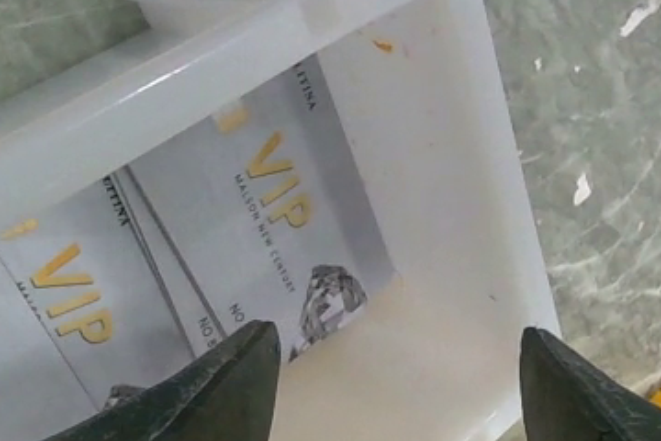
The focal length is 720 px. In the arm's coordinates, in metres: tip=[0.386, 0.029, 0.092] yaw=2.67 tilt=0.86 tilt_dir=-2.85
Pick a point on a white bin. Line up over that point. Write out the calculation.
White bin: at (399, 399)
Where the gripper would land: (234, 251)
Offset right in the image ≈ 0.021 m
Offset up in the image ≈ -0.034 m
Image right, in the arm's axes = (cos(yaw), sin(yaw)) = (cos(2.67), sin(2.67)) = (-0.891, 0.454)
Image up, in the arm's axes = (-sin(yaw), cos(yaw)) = (-0.454, -0.891)
Move = offset right * image right + offset up * image up = 0.021 * (-0.891, 0.454) + (-0.034) * (-0.454, -0.891) = (-0.003, 0.040) m
Goal = tip + move = (0.386, 0.029) + (-0.003, 0.040) = (0.383, 0.069) m
Length of the move = sqrt((-0.003)^2 + 0.040^2) = 0.040 m
Lined up already (within 0.02 m)? 0.040 >= 0.02, so no
